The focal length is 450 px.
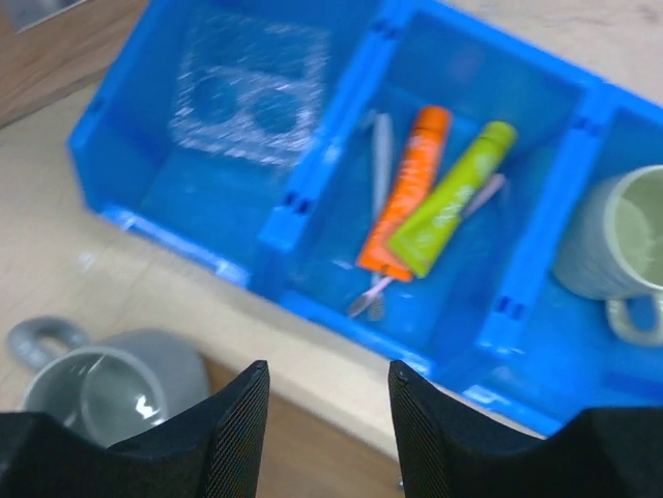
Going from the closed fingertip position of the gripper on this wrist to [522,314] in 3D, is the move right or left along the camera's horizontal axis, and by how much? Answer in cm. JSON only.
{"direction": "right", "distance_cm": 12.2}

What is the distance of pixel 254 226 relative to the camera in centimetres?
39.8

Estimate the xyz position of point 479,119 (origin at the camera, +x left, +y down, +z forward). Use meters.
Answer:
(-0.132, -0.115, 0.401)

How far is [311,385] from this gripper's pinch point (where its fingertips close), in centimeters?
25.2

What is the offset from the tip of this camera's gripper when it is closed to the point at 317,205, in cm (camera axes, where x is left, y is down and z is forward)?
(0.9, -6.7, 15.7)

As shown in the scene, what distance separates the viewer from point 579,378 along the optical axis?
385 mm

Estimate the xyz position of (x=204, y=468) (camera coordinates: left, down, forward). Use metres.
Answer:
(0.019, 0.033, 0.068)

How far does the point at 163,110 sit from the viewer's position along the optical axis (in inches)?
14.28

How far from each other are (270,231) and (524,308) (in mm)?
169

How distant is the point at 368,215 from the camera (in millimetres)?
400

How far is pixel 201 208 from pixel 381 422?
24.3 cm

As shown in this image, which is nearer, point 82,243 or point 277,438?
point 277,438

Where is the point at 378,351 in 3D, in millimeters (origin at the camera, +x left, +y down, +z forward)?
(-35, 76, 335)

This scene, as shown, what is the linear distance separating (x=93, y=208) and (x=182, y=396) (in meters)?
0.161

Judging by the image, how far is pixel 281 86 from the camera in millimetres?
330

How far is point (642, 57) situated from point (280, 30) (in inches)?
13.85

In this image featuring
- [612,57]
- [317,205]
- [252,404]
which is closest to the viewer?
[252,404]

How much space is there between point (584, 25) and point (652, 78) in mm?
82

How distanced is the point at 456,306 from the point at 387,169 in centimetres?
13.2

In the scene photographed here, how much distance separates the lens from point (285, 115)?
0.328 meters

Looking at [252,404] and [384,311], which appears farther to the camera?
[384,311]

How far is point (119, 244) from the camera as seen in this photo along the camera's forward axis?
397 millimetres

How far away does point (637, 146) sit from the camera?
33.2 centimetres

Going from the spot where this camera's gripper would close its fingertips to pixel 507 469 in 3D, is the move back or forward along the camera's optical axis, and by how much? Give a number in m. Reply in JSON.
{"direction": "back", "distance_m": 0.096}

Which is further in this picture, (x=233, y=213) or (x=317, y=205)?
(x=233, y=213)

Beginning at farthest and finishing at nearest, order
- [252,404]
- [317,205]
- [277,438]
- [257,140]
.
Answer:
[277,438], [257,140], [317,205], [252,404]

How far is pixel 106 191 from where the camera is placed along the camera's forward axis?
339 millimetres
